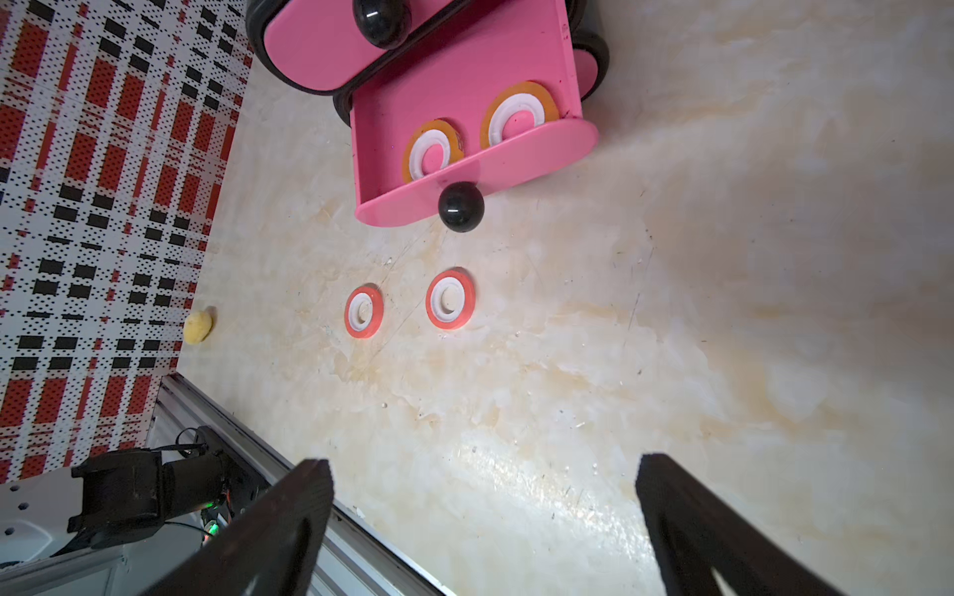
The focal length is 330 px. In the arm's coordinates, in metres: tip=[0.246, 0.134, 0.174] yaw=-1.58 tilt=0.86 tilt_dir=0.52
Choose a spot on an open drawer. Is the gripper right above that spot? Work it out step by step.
Open drawer: pixel (520, 165)
Spot straight below the gripper: (601, 425)
Gap right in the image ~ -0.019 m
Gap up in the image ~ 0.148 m
Image right, in the arm's axes = (cos(yaw), sin(yaw)) = (cos(-1.58), sin(-1.58)) = (-0.009, -1.000)
Image up, in the arm's axes = (-sin(yaw), cos(yaw)) = (1.000, -0.009)
Move = gap right * image right + gap up * image up = -0.019 * (-0.009, -1.000) + 0.148 * (1.000, -0.009) = (0.148, 0.018) m
Goal = tip + move = (0.246, 0.134) + (0.148, 0.018) = (0.394, 0.152) m
Length of the move = sqrt(0.148**2 + 0.018**2) = 0.149 m
Lined up (within 0.02 m)? 0.149 >= 0.02, so no
